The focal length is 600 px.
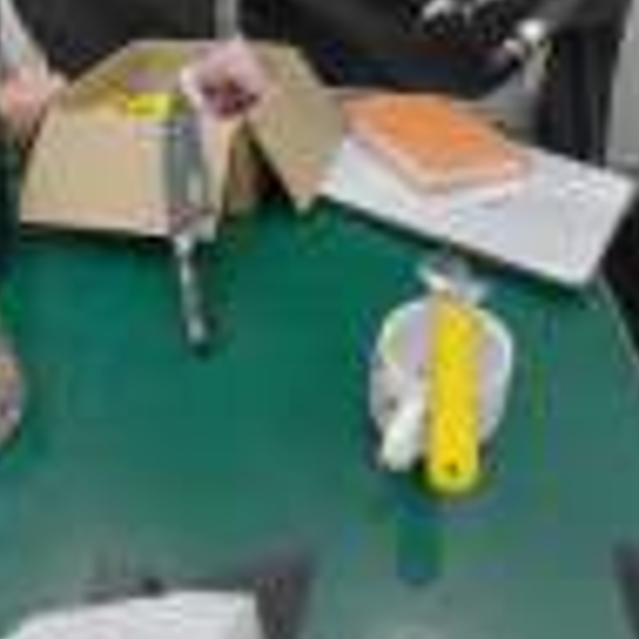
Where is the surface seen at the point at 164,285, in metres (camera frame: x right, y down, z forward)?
(-0.150, -0.029, 0.553)

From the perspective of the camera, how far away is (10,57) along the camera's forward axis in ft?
3.279

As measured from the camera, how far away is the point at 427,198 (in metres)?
0.644

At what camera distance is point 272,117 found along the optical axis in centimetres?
60.7

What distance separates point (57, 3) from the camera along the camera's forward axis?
0.875 meters

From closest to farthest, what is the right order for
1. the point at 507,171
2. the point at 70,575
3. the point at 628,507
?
1. the point at 70,575
2. the point at 628,507
3. the point at 507,171

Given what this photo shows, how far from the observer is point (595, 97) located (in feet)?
2.465

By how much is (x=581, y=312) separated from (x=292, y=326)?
10.80 inches

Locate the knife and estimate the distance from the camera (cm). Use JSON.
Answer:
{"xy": [191, 218], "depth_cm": 50.9}

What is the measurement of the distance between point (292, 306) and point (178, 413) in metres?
0.151

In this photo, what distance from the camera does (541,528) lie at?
35.9 centimetres

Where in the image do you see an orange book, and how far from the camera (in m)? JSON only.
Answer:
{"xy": [440, 137], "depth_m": 0.701}

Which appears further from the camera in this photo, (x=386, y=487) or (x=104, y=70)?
(x=104, y=70)

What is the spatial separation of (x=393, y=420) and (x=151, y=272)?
32.2 centimetres

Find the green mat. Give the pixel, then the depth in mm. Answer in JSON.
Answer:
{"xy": [272, 480], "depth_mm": 396}

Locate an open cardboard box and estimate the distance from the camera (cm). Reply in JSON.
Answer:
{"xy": [131, 144], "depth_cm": 55.2}

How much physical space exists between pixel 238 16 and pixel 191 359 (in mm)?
581

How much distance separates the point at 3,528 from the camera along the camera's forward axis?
0.352m

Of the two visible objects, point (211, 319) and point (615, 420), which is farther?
point (211, 319)

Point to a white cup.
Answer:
(413, 366)

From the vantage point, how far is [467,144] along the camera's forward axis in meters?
0.688

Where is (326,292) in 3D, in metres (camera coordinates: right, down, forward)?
(0.005, -0.024, 0.548)
